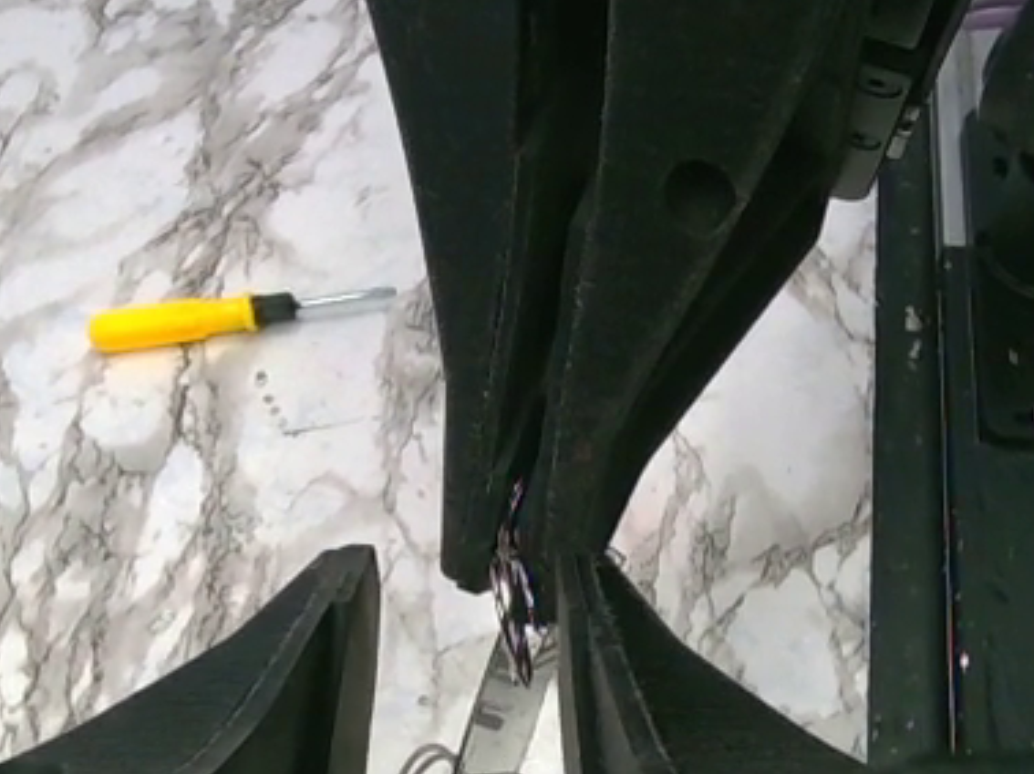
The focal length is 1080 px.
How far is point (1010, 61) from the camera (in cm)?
38.4
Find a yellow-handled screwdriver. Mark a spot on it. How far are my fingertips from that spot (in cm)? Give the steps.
Where the fingertips would meet: at (466, 578), depth ≈ 14.9 cm
Yellow-handled screwdriver: at (168, 321), depth ≈ 50.2 cm
Ahead = object depth − fingertip depth = 50.2 − 14.9 = 35.3 cm
Right of the fingertips ≈ -15.6 cm
Down from the fingertips ≈ -7.6 cm
Total distance = √(ahead² + right² + down²) = √(35.3² + (-15.6)² + (-7.6)²) = 39.3 cm
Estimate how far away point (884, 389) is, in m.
0.461
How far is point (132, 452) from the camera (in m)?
0.480
